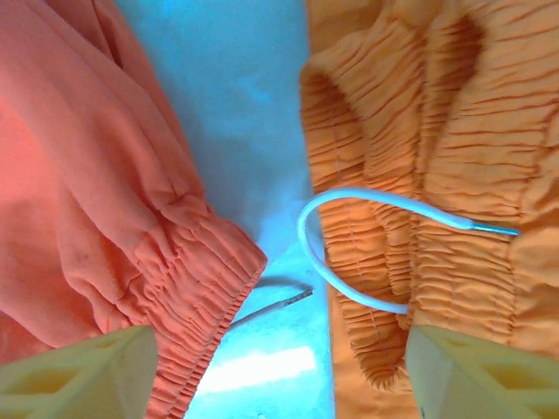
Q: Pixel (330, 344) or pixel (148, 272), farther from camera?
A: Farther: pixel (330, 344)
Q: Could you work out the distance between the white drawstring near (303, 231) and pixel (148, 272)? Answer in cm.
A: About 7.2 cm.
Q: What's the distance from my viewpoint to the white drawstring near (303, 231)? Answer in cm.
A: Looks like 16.6 cm.
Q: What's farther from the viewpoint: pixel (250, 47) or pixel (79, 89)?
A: The more distant is pixel (250, 47).
